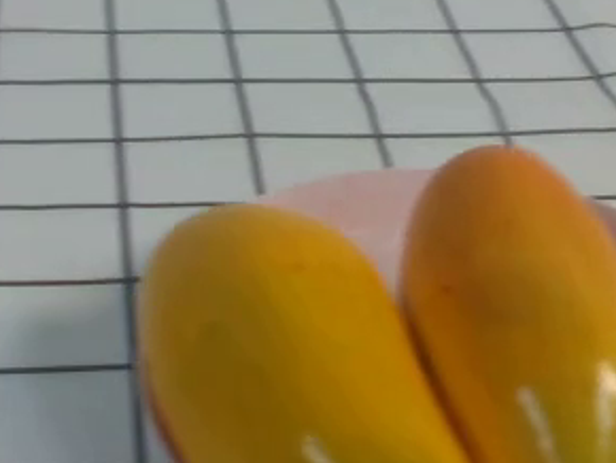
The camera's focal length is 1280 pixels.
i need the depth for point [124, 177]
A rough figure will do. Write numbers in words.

Forty-four centimetres.

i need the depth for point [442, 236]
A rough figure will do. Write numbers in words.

Thirty-three centimetres.

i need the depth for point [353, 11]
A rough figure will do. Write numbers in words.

Fifty-five centimetres.

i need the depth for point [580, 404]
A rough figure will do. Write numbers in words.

Twenty-nine centimetres.

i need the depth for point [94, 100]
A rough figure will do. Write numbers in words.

Forty-eight centimetres.

